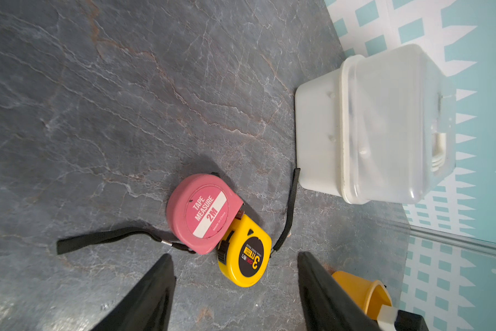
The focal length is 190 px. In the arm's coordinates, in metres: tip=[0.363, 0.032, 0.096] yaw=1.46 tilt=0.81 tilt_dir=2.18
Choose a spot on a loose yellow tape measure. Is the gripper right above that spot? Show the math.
Loose yellow tape measure: pixel (245, 254)
Going straight down, the gripper lands at: (183, 231)
Gap right in the image ≈ 0.059 m
Gap up in the image ≈ -0.031 m
Image right, in the arm's axes = (cos(yaw), sin(yaw)) = (cos(1.46), sin(1.46)) = (0.111, 0.994)
Image up, in the arm's axes = (-sin(yaw), cos(yaw)) = (-0.994, 0.111)
Move = gap right × image right + gap up × image up = 0.059 × (0.111, 0.994) + (-0.031) × (-0.994, 0.111) = (0.037, 0.055) m
New position = tip + move = (0.363, 0.032) + (0.037, 0.055) = (0.400, 0.087) m
Distance to move = √(0.037² + 0.055²) = 0.066 m
Lined up (within 0.02 m)? 0.066 ≥ 0.02, so no
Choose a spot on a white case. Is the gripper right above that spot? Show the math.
White case: pixel (368, 123)
Going straight down, the gripper lands at: (183, 231)
Gap right in the image ≈ 0.165 m
Gap up in the image ≈ 0.089 m
Image right, in the arm's axes = (cos(yaw), sin(yaw)) = (cos(1.46), sin(1.46)) = (0.111, 0.994)
Image up, in the arm's axes = (-sin(yaw), cos(yaw)) = (-0.994, 0.111)
Move = gap right × image right + gap up × image up = 0.165 × (0.111, 0.994) + 0.089 × (-0.994, 0.111) = (-0.070, 0.174) m
New position = tip + move = (0.363, 0.032) + (-0.070, 0.174) = (0.293, 0.206) m
Distance to move = √((-0.070)² + 0.174²) = 0.188 m
Lined up (within 0.02 m)? 0.188 ≥ 0.02, so no
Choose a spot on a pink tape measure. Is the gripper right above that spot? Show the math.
Pink tape measure: pixel (203, 213)
Going straight down, the gripper lands at: (183, 231)
Gap right in the image ≈ 0.017 m
Gap up in the image ≈ 0.011 m
Image right, in the arm's axes = (cos(yaw), sin(yaw)) = (cos(1.46), sin(1.46)) = (0.111, 0.994)
Image up, in the arm's axes = (-sin(yaw), cos(yaw)) = (-0.994, 0.111)
Move = gap right × image right + gap up × image up = 0.017 × (0.111, 0.994) + 0.011 × (-0.994, 0.111) = (-0.009, 0.018) m
New position = tip + move = (0.363, 0.032) + (-0.009, 0.018) = (0.354, 0.050) m
Distance to move = √((-0.009)² + 0.018²) = 0.02012 m
Lined up (within 0.02 m)? 0.02012 ≥ 0.02, so no
